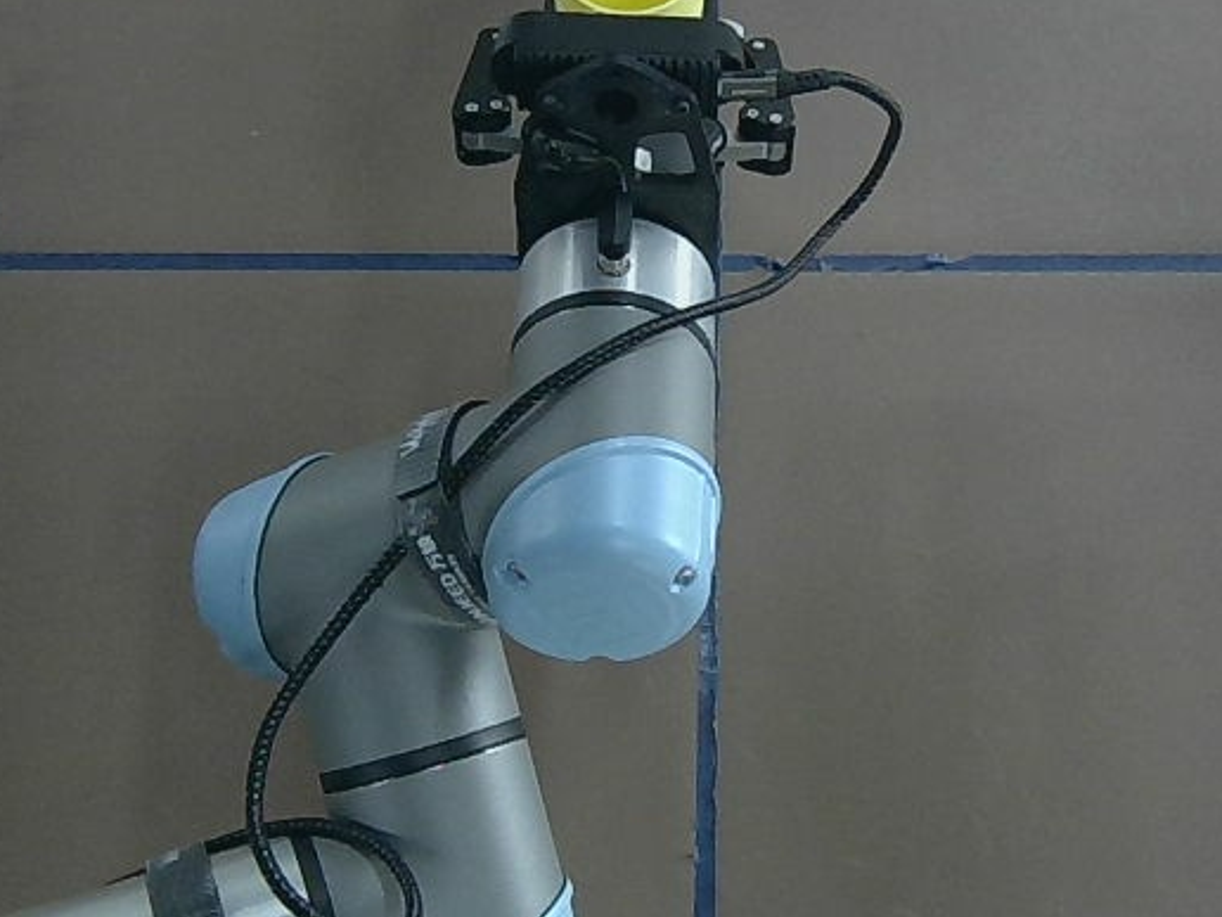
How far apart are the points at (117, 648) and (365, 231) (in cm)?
25.5
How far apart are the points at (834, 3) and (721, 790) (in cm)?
45.8
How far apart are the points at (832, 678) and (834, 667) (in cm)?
0.6
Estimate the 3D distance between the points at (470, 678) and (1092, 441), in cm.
40.2
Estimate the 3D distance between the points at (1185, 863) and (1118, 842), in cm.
3.3
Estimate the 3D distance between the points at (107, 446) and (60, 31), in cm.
25.9
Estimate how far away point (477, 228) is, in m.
0.900
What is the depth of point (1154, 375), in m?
0.875
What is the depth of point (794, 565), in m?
0.839
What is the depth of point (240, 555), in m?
0.590
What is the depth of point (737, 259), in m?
0.897
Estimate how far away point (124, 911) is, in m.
0.545
